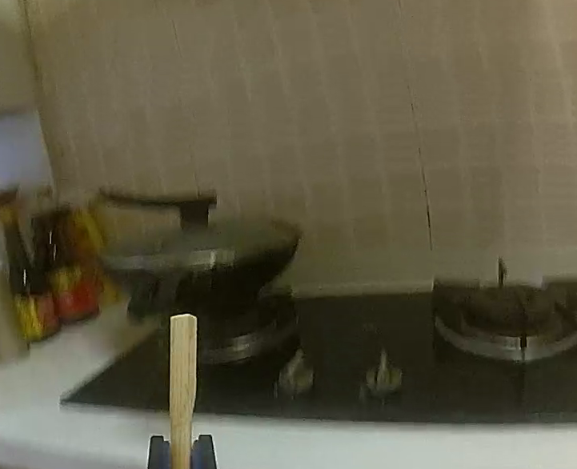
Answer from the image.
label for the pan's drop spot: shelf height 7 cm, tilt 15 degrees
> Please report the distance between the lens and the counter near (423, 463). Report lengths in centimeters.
37.9
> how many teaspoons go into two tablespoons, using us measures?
six teaspoons
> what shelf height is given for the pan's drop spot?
the shelf height given is 7 cm.
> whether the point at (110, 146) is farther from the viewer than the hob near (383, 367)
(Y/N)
Y
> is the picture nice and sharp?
no, it's fairly blurry
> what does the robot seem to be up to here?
holding a stick in a kitchen, maybe to cook or stir
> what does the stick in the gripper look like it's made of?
it looks like it's made of light-coloured wood.
